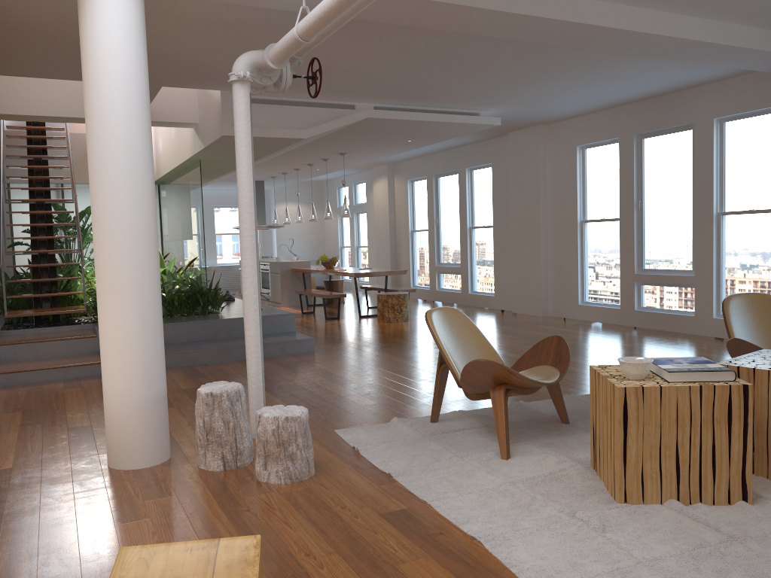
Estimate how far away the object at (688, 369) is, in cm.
299.8
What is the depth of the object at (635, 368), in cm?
296.8
